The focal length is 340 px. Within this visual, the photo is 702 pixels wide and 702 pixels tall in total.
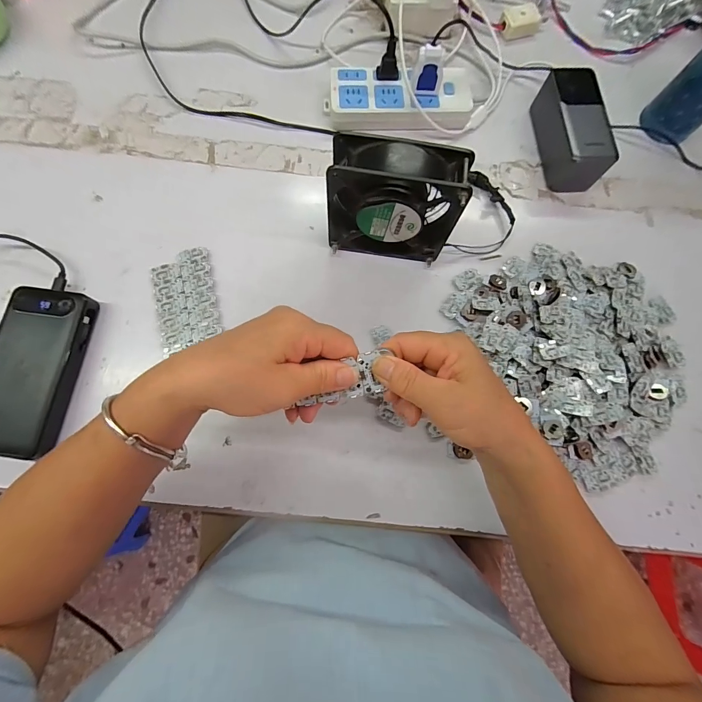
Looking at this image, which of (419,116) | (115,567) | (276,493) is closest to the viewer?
(276,493)

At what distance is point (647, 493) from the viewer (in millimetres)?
336

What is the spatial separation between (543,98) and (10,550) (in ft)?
2.095

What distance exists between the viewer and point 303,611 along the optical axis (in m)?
0.230

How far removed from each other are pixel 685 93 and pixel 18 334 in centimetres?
74.6

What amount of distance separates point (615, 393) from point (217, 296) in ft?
1.351

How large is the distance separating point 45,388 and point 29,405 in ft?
0.060

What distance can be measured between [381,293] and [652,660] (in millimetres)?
344

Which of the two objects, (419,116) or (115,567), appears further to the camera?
(115,567)

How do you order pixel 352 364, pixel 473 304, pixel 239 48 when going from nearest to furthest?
pixel 352 364 → pixel 473 304 → pixel 239 48

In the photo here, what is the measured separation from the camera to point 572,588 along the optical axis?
0.775 feet

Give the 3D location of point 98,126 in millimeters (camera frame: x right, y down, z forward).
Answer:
(-303, -270, 414)

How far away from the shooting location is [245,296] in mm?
367

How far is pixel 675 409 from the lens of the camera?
35.5 centimetres

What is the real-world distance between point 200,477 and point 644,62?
0.751 metres

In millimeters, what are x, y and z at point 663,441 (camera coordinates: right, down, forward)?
(321, 93, 354)

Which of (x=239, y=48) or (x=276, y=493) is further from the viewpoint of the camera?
(x=239, y=48)

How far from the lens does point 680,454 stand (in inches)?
13.65

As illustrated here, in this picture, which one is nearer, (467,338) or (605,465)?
(467,338)

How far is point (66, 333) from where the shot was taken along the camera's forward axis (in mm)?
329

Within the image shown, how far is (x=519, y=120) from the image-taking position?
0.437m

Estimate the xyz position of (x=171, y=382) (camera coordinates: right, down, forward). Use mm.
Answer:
(-105, 19, 202)

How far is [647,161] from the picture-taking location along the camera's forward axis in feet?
1.370
